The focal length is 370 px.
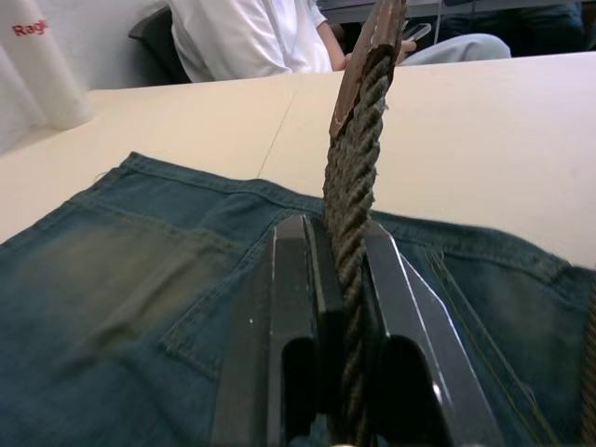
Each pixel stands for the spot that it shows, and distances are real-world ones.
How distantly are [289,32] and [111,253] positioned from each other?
0.723m

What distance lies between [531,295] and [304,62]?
796 millimetres

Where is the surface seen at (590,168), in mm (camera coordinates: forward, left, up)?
(317, -258, 47)

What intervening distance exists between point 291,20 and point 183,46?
0.862 ft

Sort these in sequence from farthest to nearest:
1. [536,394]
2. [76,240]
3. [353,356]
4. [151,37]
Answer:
[151,37], [76,240], [536,394], [353,356]

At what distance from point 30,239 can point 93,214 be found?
5.9 cm

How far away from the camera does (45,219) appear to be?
14.36 inches

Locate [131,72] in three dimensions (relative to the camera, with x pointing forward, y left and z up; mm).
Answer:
(790, 360, 324)

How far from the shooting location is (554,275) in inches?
8.48

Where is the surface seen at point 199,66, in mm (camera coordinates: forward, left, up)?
(805, 215, 341)

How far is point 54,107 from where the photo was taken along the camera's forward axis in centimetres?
55.8

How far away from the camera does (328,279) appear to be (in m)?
0.064

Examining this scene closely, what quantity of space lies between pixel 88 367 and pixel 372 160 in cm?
23.5

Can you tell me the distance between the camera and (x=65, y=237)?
0.339 m

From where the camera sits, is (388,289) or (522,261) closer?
(388,289)

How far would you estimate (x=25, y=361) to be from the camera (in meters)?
0.233

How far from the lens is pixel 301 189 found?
35.6 cm

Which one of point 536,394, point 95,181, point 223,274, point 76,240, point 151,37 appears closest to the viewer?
point 536,394

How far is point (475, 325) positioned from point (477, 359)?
23 millimetres

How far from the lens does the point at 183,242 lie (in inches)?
12.12

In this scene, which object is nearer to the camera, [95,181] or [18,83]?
[95,181]

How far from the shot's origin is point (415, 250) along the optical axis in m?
0.262
